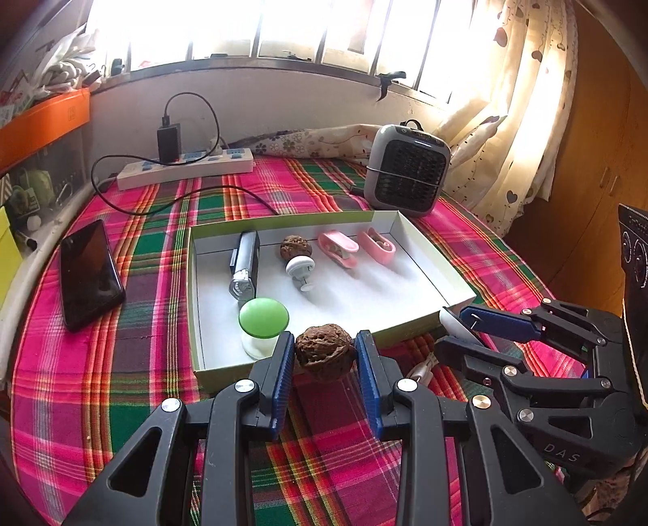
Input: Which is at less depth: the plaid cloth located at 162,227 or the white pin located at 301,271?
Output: The white pin
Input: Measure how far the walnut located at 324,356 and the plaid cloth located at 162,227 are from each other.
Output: 10.3 in
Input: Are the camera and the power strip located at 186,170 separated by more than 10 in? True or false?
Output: True
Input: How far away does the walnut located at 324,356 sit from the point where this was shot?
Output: 4.2 in
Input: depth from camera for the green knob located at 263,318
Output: 6.1 in
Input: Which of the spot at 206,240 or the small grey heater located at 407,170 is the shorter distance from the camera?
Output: The spot at 206,240
